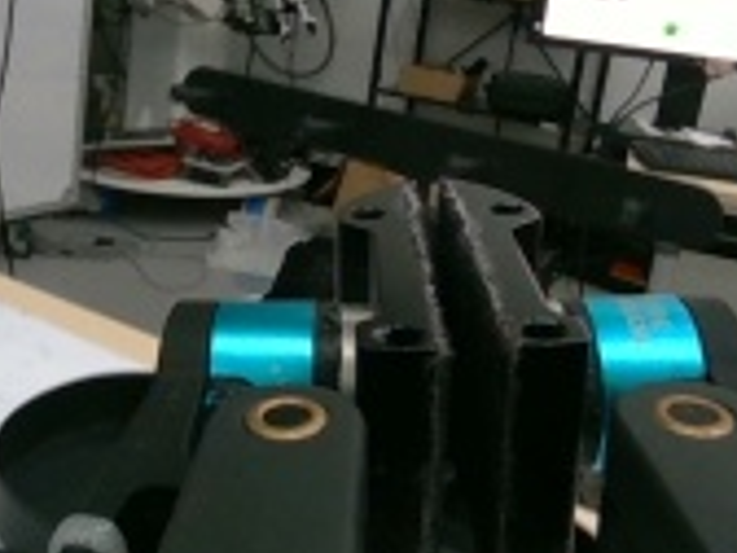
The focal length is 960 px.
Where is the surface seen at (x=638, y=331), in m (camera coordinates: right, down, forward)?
(0.023, 0.005, 0.083)

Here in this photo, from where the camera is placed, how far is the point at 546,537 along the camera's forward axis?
81 mm

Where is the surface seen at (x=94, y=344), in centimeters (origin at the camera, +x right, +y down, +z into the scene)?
(-17.3, 4.2, 59.6)

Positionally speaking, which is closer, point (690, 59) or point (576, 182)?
point (576, 182)

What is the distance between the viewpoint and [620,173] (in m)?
0.357

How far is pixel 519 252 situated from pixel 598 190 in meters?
0.268

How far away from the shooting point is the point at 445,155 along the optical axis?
0.389 meters

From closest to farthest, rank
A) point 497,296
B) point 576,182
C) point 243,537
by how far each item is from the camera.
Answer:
point 243,537 → point 497,296 → point 576,182

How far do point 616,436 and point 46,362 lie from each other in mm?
538

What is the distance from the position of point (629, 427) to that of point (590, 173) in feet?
0.997

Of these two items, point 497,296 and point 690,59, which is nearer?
point 497,296

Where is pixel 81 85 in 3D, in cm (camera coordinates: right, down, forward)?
(-79.1, -52.5, 256.7)

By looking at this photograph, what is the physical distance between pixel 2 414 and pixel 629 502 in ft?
1.583

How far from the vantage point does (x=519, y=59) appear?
3.339m

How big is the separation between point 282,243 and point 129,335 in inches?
91.76

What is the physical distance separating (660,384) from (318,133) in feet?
1.147

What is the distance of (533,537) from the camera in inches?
3.18

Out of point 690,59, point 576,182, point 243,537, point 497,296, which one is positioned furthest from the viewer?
point 690,59

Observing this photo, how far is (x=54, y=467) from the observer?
17.97 inches

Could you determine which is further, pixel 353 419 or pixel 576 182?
pixel 576 182

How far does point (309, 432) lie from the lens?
0.069 meters

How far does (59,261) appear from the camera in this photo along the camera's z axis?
255.7 cm

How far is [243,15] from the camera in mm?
3037
